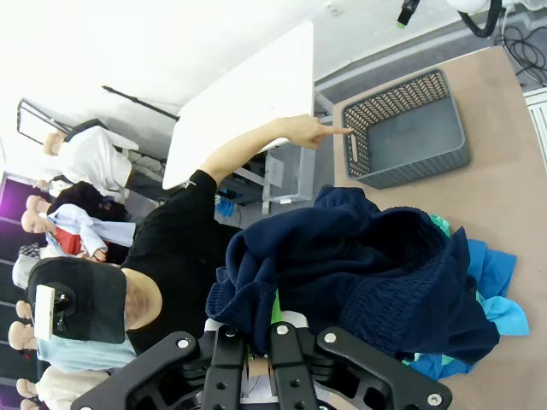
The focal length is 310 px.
I wonder if the surface at <309, 164> is further away from the camera than the surface at <68, 105>.
a: Yes
b: No
Answer:
b
I wonder if the surface at <37, 141> is further away from the camera than the surface at <22, 101>.
a: No
b: Yes
Answer:
b
I wonder if the surface at <71, 103> is further away from the camera than the surface at <337, 18>.
a: No
b: Yes
Answer:
b
Compute the depth of the surface at <497, 144> in camera coordinates.
a: 0.35 metres
b: 0.59 metres
Answer:
b
Give an estimate of the distance between the surface at <37, 141> and the surface at <309, 164>.
a: 2.06 metres
b: 3.61 metres
Answer:
b
